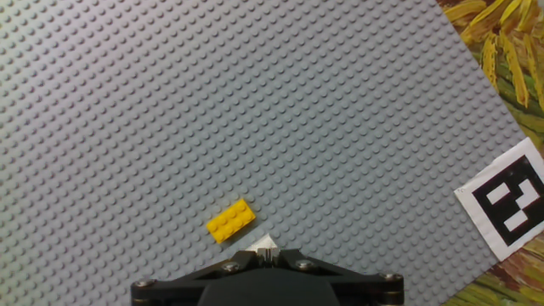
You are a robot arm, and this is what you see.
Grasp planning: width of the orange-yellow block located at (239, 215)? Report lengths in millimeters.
17 millimeters
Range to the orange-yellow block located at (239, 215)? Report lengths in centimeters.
27.0 centimeters
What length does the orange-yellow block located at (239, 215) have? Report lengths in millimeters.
32 millimeters
